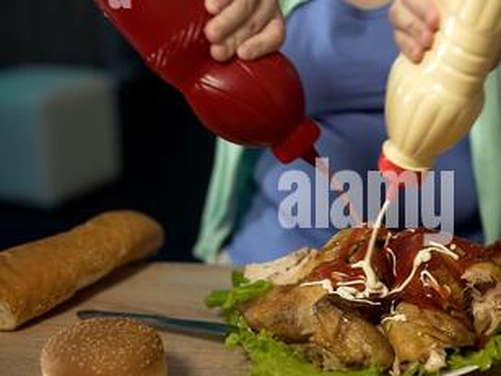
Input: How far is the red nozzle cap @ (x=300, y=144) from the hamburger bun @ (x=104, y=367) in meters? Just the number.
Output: 0.26
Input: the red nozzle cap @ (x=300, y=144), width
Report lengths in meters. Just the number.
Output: 0.04
